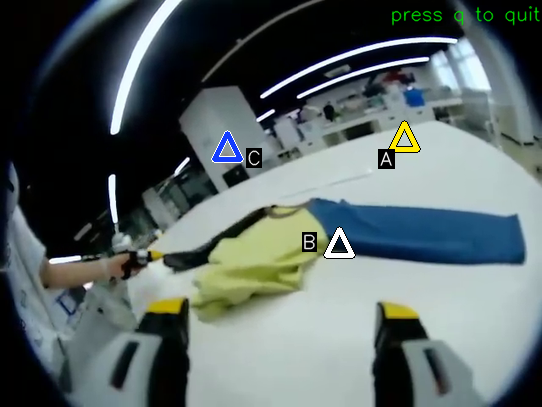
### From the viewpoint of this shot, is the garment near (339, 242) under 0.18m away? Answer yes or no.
No

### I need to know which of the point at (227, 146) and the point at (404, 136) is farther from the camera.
point at (227, 146)

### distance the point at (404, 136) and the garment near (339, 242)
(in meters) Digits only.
0.66

